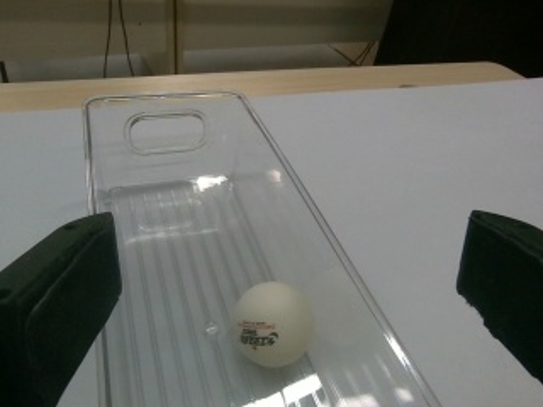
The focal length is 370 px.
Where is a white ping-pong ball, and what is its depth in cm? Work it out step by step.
Pixel: (272, 324)
Opposite edges: (272, 282), (272, 367)
Span in pixels = 367 - 282 = 85 px
Actual span ~ 3.8 cm
Depth = focal length * actual span / span in pixels = 370 * 3.8 / 85 = 16.5 cm
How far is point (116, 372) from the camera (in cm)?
18.3
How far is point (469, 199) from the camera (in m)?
0.317
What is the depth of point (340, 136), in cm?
36.2
